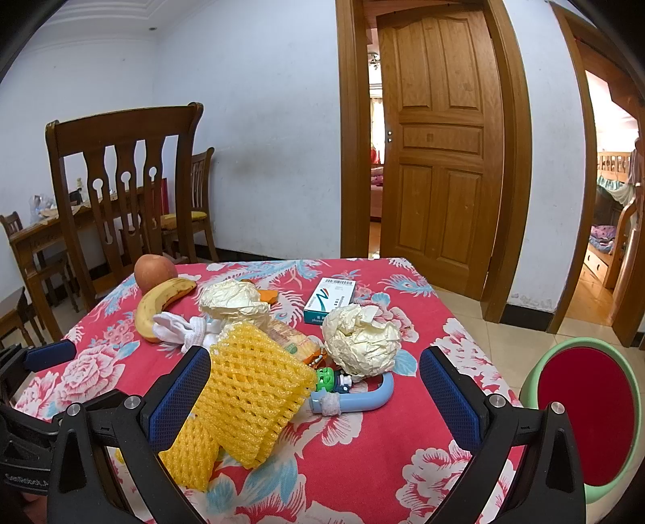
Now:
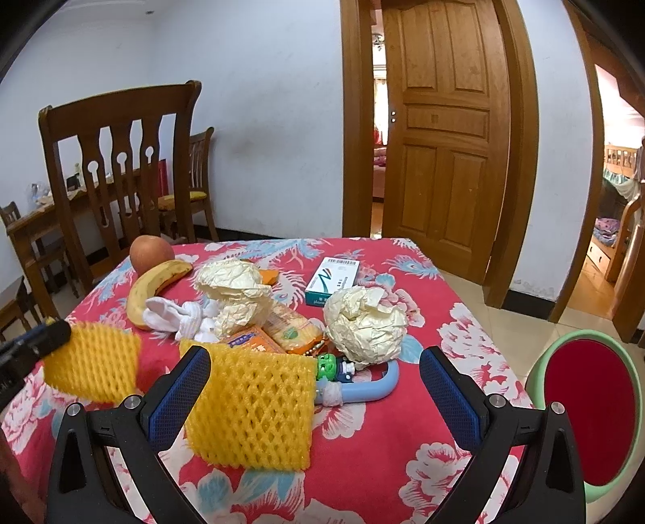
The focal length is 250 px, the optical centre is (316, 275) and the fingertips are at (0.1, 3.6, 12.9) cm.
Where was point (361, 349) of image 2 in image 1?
[357, 362]
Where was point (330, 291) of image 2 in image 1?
[328, 309]
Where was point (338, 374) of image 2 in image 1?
[335, 386]
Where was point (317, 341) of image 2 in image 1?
[315, 356]
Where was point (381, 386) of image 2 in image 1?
[377, 396]
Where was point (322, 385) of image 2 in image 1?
[321, 396]
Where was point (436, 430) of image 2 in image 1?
[431, 436]
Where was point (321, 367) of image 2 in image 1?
[319, 379]
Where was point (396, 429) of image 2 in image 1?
[392, 436]
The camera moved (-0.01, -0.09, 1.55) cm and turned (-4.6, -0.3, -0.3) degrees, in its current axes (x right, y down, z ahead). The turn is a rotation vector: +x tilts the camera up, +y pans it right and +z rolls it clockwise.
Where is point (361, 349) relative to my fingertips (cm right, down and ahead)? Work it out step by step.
In image 1: (357, 362)
Lens distortion: small
Without the rotation = (357, 362) rotated by (4.6, 0.3, 0.3) degrees = (357, 340)
Disparity in y = 340 − 349 = -9 px, too small to triangulate
Depth by eye ≈ 18.1 cm
Right of the camera ≈ 3.4 cm
Down from the camera ≈ 5.6 cm
From the fingertips = (right, down, depth) − fingertips = (3.4, 5.6, 18.1) − (0.1, 3.6, 12.9) = (3.3, 2.0, 5.2) cm
Would the fingertips close on that exact spot? no
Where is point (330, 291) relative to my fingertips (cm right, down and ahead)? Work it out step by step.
In image 1: (328, 309)
Lens distortion: small
Without the rotation = (328, 309) rotated by (4.6, 0.3, 0.3) degrees = (329, 289)
Disparity in y = 289 − 291 = -2 px, too small to triangulate
Depth by eye ≈ 27.0 cm
Right of the camera = (x − centre x) × depth ÷ focal length = (330 − 316) × 27.0 ÷ 250 = 1.5 cm
Down from the camera = (y − centre y) × depth ÷ focal length = (291 − 275) × 27.0 ÷ 250 = 1.7 cm
From the fingertips = (right, down, depth) − fingertips = (1.5, 1.7, 27.0) − (0.1, 3.6, 12.9) = (1.4, -1.9, 14.1) cm
Would the fingertips close on that exact spot? no
